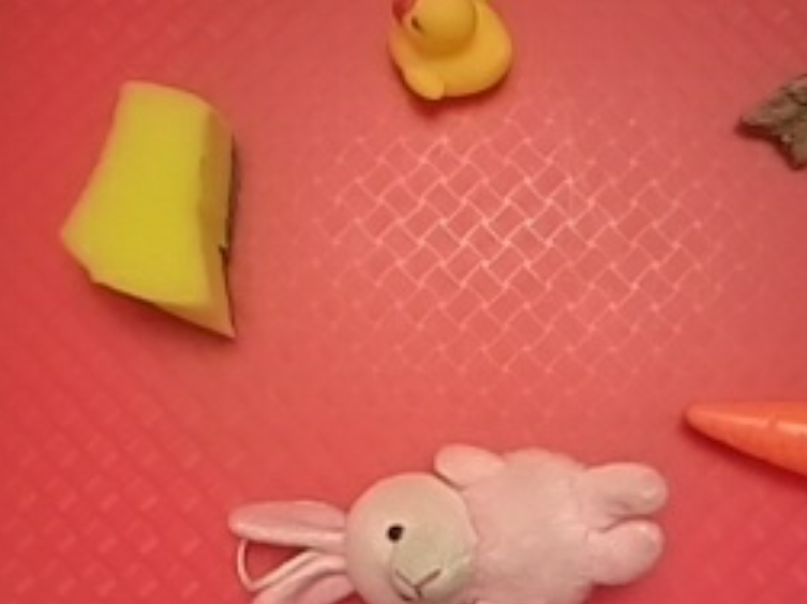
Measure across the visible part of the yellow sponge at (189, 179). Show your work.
Physical size ≈ 5.2 cm
Edge pixels: (140, 299), (218, 113)
Apparent size = √((218 - 140)² + (299 - 113)²) = 202 px
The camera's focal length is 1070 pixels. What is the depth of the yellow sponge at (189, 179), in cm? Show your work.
Depth = focal length × physical size / apparent size = 1070 × 5.2 / 202 = 27.5 cm
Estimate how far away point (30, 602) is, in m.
0.287
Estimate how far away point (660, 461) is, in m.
0.287
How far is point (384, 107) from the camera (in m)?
0.298
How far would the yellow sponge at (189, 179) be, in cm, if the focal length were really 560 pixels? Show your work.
Depth = focal length × physical size / apparent size = 560 × 5.2 / 202 = 14.4 cm
